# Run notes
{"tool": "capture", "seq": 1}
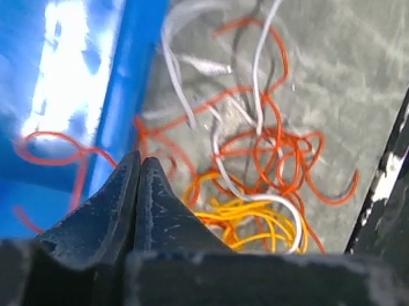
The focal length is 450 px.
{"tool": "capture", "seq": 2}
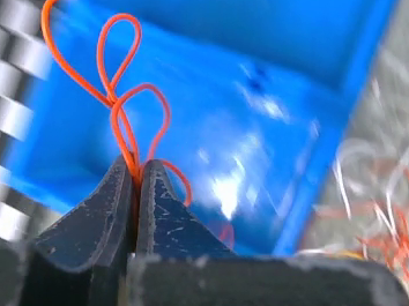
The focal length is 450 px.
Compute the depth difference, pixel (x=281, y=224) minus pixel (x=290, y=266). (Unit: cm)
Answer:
38.7
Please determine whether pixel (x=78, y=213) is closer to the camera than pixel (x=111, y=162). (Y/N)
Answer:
Y
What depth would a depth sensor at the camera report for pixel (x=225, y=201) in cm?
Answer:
43.4
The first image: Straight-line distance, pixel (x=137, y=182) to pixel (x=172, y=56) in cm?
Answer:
14.0
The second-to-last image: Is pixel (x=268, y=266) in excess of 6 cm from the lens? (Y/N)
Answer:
N
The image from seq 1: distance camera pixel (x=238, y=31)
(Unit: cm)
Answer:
24.3
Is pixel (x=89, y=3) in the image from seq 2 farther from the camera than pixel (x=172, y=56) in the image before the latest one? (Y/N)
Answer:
Y
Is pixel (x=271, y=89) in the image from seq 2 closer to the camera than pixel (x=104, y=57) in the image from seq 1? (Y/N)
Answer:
N
